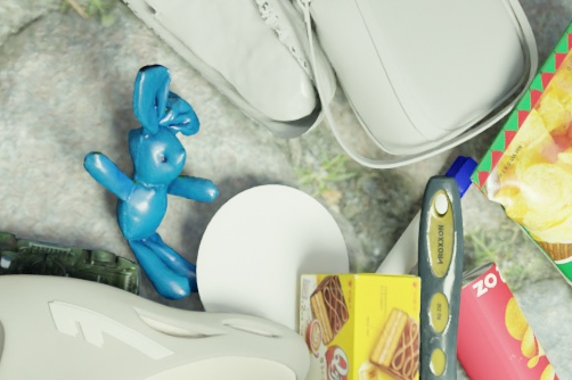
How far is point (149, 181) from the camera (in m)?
0.743
